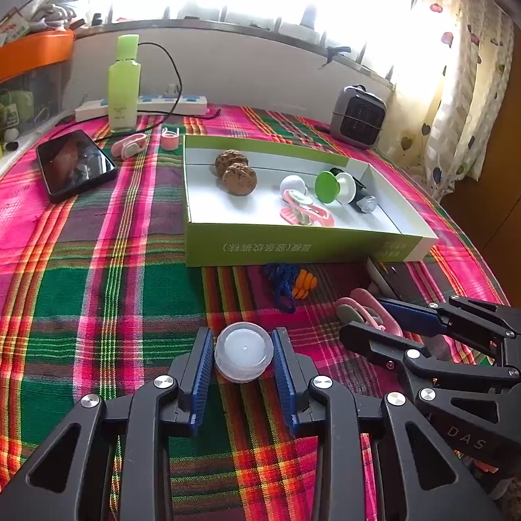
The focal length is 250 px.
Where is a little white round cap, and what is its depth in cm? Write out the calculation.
Pixel: (244, 352)
Edge pixels: (219, 334), (265, 369)
Apparent span = sqrt((265 - 219)^2 + (369 - 334)^2) = 58 px
True span ≈ 2.7 cm
Depth = focal length * true span / apparent span = 250 * 2.7 / 58 = 11.6 cm
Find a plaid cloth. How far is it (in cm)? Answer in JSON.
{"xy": [41, 301], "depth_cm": 11.8}
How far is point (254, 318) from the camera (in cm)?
14.3
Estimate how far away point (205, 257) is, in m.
0.150
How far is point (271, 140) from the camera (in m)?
0.334
